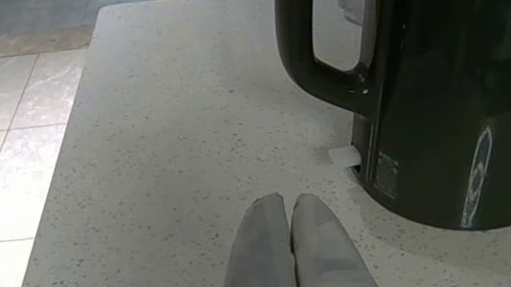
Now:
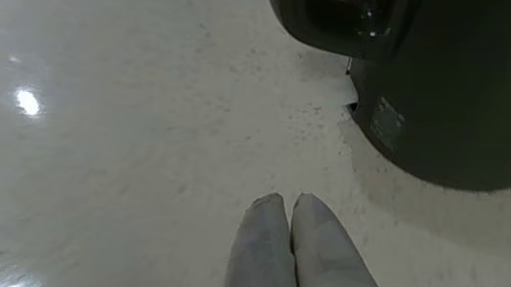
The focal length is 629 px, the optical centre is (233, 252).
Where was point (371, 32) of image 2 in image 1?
[363, 90]
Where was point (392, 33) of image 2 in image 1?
[378, 93]
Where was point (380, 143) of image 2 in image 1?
[383, 196]
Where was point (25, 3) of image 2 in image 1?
[95, 126]
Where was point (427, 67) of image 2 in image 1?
[409, 107]
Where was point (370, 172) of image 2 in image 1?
[377, 221]
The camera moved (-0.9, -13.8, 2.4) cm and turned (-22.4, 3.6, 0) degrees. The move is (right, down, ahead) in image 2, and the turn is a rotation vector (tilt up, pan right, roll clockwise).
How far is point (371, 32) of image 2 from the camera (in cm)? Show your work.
In image 1: (363, 90)
Lens distortion: small
Without the rotation = (363, 90) rotated by (22.4, -3.6, 0) degrees = (344, -215)
Disparity in y = -215 - 32 = -247 px
Pixels from centre = -215 - 252 = -467 px
Depth = (focal length · move down - pixels from centre · move ahead) / disparity = (629 · (-13.8) - (-467) · 2.4) / (-247) = (-8680.2 - (-1120.8)) / (-247) = -7559.4 / (-247) = 30.6 cm
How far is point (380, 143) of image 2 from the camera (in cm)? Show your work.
In image 1: (383, 196)
Lens distortion: small
Without the rotation = (383, 196) rotated by (22.4, -3.6, 0) degrees = (357, -73)
Disparity in y = -73 - 143 = -216 px
Pixels from centre = -73 - 252 = -325 px
Depth = (focal length · move down - pixels from centre · move ahead) / disparity = (629 · (-13.8) - (-325) · 2.4) / (-216) = (-8680.2 - (-780)) / (-216) = -7900.2 / (-216) = 36.6 cm
